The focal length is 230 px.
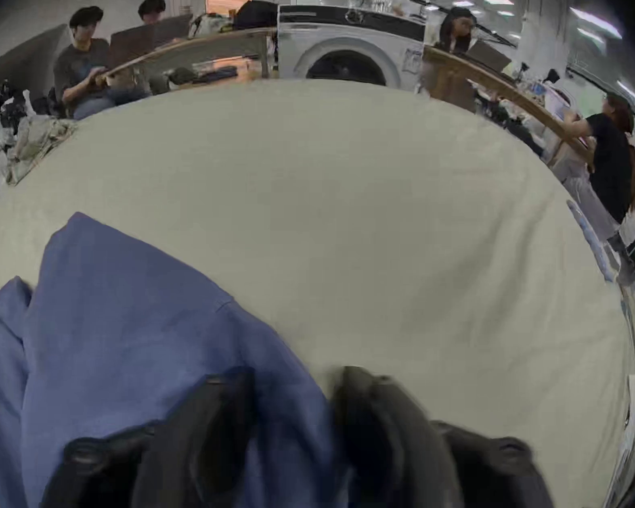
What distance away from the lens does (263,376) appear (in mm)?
90

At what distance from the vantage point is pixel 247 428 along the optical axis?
0.074m

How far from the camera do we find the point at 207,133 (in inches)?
9.88

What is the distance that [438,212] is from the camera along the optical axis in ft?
0.593

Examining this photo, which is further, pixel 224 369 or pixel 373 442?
pixel 224 369

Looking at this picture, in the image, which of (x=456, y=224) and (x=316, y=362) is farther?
(x=456, y=224)

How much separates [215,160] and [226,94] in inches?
12.84

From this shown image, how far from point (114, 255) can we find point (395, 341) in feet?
0.629

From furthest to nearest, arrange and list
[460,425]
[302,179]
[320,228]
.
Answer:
[302,179] > [320,228] > [460,425]

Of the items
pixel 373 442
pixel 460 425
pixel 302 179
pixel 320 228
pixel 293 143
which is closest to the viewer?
pixel 373 442

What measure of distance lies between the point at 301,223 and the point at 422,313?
0.319 ft

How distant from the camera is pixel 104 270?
0.368ft

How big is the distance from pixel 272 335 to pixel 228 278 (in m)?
0.049

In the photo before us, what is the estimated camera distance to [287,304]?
12.1cm

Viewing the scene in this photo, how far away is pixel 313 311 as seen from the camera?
0.120 m

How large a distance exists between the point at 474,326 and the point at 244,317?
138 mm

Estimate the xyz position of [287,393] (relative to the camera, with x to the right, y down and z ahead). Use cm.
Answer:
(-1.2, 5.9, 8.4)

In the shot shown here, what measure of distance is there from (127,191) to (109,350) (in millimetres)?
167

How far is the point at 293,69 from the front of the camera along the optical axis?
766 millimetres

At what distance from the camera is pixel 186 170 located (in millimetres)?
194

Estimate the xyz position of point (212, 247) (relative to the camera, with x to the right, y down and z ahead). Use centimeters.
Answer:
(-6.8, -0.5, 13.9)

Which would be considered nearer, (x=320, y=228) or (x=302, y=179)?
(x=320, y=228)

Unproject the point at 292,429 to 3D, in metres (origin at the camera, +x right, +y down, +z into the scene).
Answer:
(-0.009, 0.074, 0.077)
